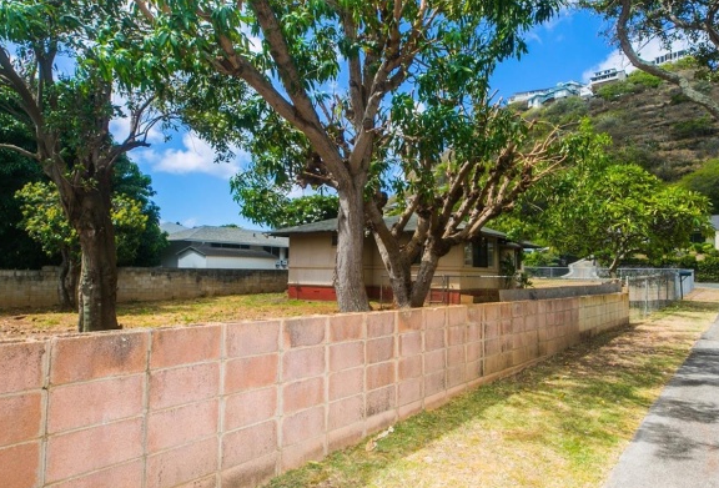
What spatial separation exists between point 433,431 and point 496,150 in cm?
433

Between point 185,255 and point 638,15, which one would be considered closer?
point 638,15

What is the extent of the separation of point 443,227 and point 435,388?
15.0 ft

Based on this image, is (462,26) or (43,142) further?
(43,142)

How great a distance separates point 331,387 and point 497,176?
646 cm

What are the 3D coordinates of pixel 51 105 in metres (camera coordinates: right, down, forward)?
(-6.09, -2.78, 11.37)

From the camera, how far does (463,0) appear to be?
7.06m

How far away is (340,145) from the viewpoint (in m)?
8.64

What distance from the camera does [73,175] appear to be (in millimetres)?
11007

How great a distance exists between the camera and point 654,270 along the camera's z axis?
21.6 metres

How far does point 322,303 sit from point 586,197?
32.1ft

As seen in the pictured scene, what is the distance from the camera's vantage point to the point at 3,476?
248cm

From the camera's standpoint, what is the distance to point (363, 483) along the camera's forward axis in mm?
3757

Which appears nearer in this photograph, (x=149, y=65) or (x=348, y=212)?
(x=149, y=65)

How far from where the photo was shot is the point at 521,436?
4.75 m

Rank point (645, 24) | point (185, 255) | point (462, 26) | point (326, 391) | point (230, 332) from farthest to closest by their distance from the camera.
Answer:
point (185, 255)
point (645, 24)
point (462, 26)
point (326, 391)
point (230, 332)

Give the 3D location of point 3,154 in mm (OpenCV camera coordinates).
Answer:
(-11803, -3024, 19242)

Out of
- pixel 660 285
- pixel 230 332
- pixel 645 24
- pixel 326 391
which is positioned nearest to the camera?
pixel 230 332

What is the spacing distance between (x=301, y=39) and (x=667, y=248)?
757 inches

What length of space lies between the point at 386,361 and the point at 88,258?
8243 mm

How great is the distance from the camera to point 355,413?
14.7 feet

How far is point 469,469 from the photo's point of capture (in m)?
3.99

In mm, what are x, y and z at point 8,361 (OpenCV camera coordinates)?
(-1509, 509, 2506)
